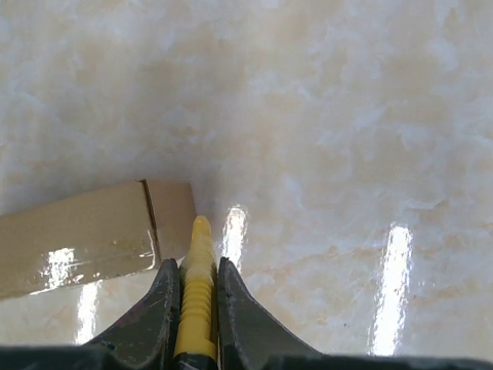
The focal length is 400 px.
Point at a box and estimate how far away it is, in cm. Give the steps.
Pixel: (110, 232)
Opposite edges: (38, 207), (57, 287)
Span in the image = sqrt((57 - 38)^2 + (287 - 207)^2) = 82 px
Real span ≈ 4.9 cm
Distance = focal length * real span / span in the image = 400 * 4.9 / 82 = 23.9 cm
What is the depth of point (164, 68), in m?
0.31
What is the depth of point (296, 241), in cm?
29.5
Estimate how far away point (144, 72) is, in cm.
31.7
